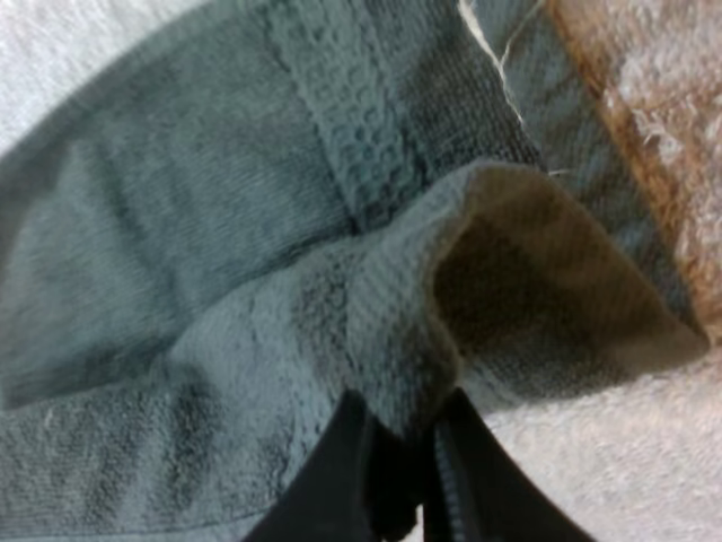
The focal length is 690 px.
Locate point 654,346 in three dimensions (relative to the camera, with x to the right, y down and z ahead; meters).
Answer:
(0.056, 0.013, 0.136)

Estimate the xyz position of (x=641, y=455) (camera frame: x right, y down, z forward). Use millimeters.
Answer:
(72, 46, 184)

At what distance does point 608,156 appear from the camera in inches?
5.10

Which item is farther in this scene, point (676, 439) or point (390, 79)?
point (676, 439)

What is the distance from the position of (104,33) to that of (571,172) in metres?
0.166

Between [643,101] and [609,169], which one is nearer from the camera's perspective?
[609,169]

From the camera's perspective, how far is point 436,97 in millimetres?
135

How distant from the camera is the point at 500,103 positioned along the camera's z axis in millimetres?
133

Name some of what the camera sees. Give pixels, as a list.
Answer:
- towel (227, 227)

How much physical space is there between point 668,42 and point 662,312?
64 mm

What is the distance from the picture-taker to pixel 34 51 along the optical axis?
9.52 inches

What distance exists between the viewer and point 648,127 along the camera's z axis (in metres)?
0.156

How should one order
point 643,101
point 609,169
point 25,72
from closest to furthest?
1. point 609,169
2. point 643,101
3. point 25,72

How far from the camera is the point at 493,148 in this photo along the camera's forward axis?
135mm

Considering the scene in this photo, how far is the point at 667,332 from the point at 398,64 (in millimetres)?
74

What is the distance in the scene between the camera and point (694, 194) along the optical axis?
0.530 feet

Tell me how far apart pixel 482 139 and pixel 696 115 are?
5.8cm

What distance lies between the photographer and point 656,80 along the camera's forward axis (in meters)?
0.159
